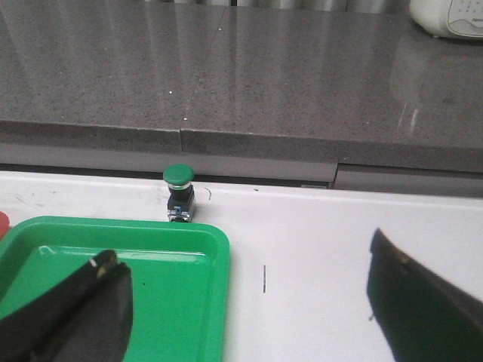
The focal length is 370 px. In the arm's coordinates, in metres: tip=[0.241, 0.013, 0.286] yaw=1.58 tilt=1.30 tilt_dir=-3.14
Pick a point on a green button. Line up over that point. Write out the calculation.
Green button: pixel (178, 173)
Where the gripper would land: below the picture
Offset right in the picture ≈ -0.080 m
Offset up in the picture ≈ 0.300 m
Picture right, in the arm's axes = (cos(yaw), sin(yaw)) = (cos(1.58), sin(1.58)) = (-0.009, 1.000)
Picture up, in the arm's axes = (-sin(yaw), cos(yaw)) = (-1.000, -0.009)
Move = offset right * picture right + offset up * picture up = -0.080 * (-0.009, 1.000) + 0.300 * (-1.000, -0.009) = (-0.299, -0.083) m
Goal = tip + move = (0.241, 0.013) + (-0.299, -0.083) = (-0.058, -0.070) m
Length of the move = sqrt((-0.299)^2 + (-0.083)^2) = 0.310 m
Lined up to begin with (within 0.02 m)? 0.310 >= 0.02, so no
